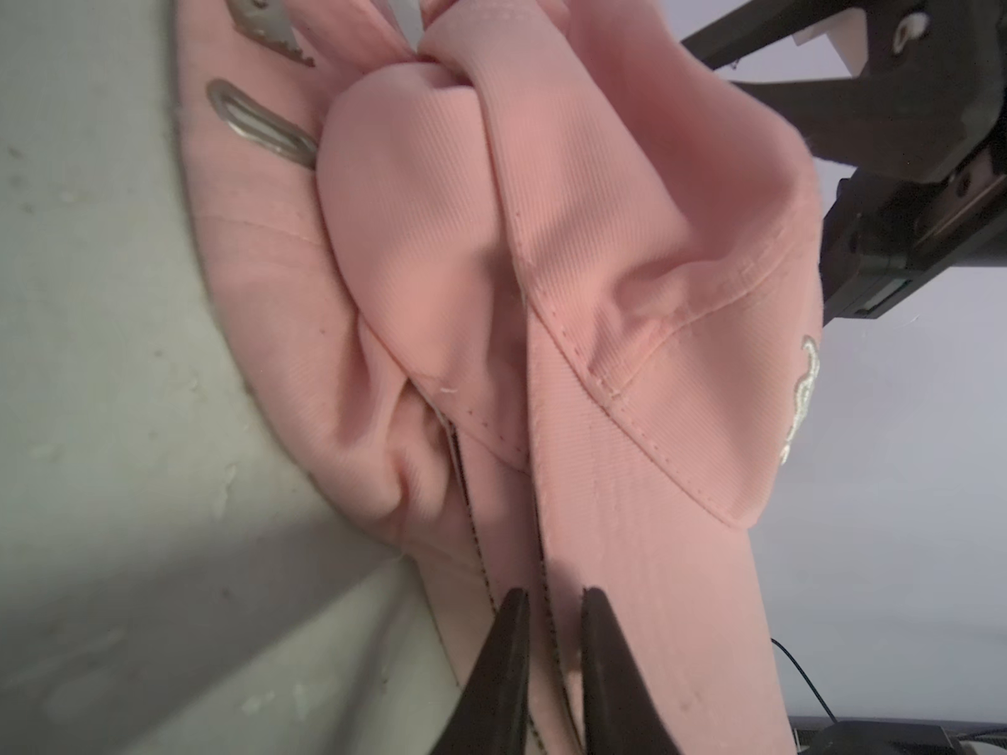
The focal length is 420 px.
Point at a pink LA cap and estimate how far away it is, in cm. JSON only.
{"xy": [530, 276], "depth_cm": 9.3}
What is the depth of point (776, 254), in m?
0.092
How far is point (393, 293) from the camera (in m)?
0.093
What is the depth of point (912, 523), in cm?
46.3
